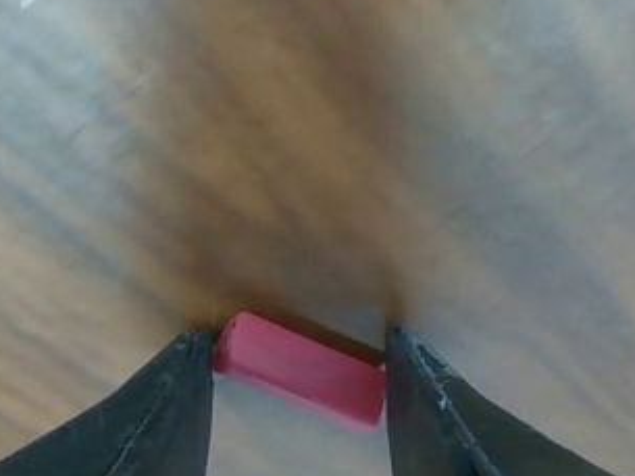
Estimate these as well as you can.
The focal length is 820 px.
Pixel x=5, y=75 is how far from the camera?
4.9in
Pixel x=390, y=202 is how far from the camera?
5.4in
Pixel x=583, y=30 is how far from the camera?
4.9in
